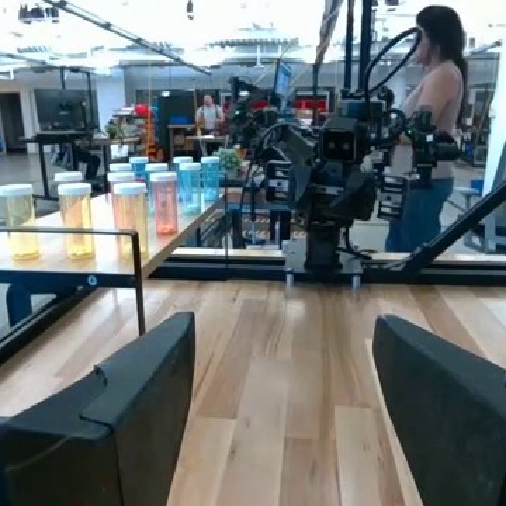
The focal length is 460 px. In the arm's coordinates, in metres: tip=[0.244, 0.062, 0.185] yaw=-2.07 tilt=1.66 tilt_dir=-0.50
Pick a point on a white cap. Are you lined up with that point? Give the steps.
White cap: at (10, 190)
Spot straight below the gripper: below the picture
Offset right in the picture ≈ -0.207 m
Offset up in the picture ≈ 0.271 m
Picture right, in the arm's axes = (cos(yaw), sin(yaw)) = (cos(-2.07), sin(-2.07)) = (-0.479, -0.878)
Picture up, in the arm's axes = (-sin(yaw), cos(yaw)) = (0.878, -0.479)
Move = offset right × picture right + offset up × picture up = -0.207 × (-0.479, -0.878) + 0.271 × (0.878, -0.479) = (0.337, 0.052) m
New position = tip + move = (0.244, 0.062) + (0.337, 0.052) = (0.581, 0.114) m
Length of the move = √(0.337² + 0.052²) = 0.341 m
Lined up (within 0.02 m)? 0.341 ≥ 0.02, so no
